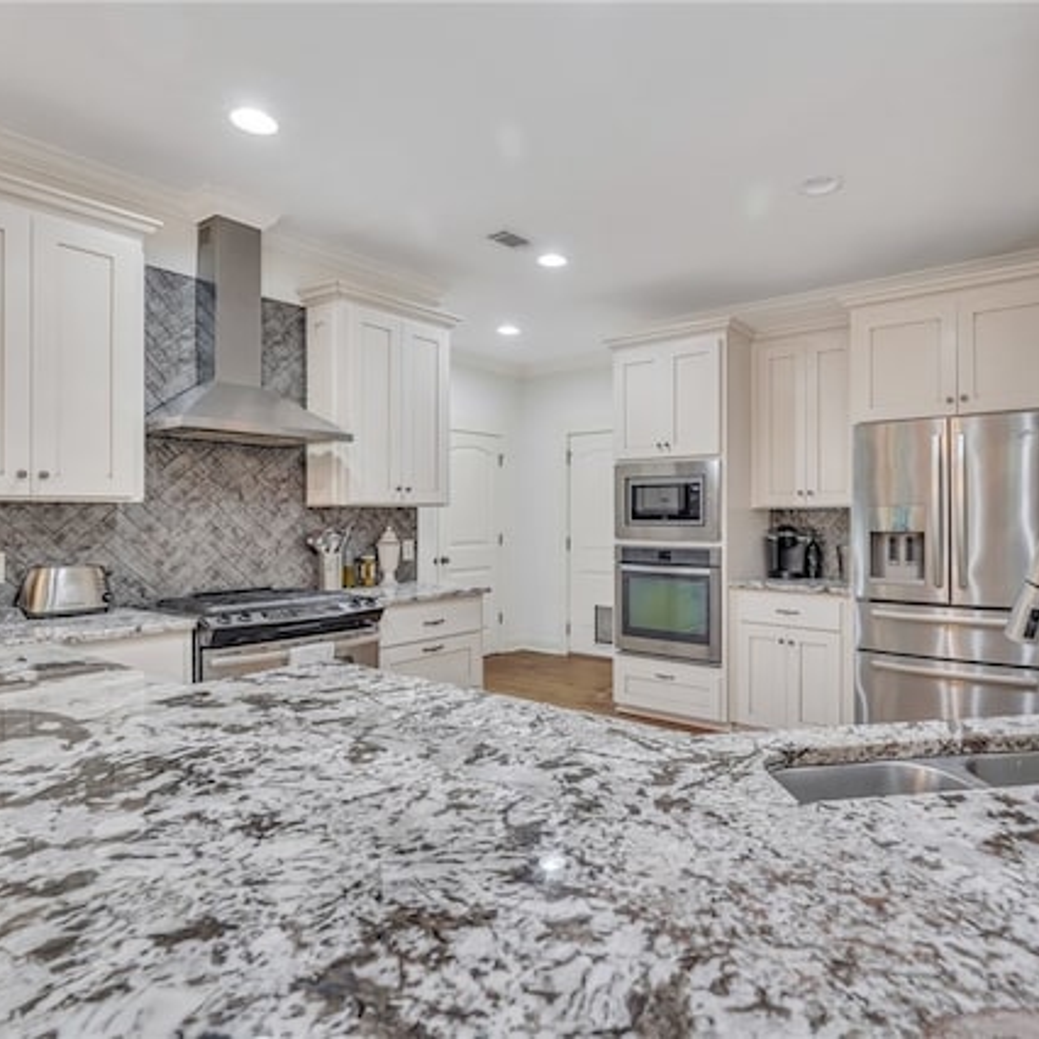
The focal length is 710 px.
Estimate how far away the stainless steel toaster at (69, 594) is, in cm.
264.3
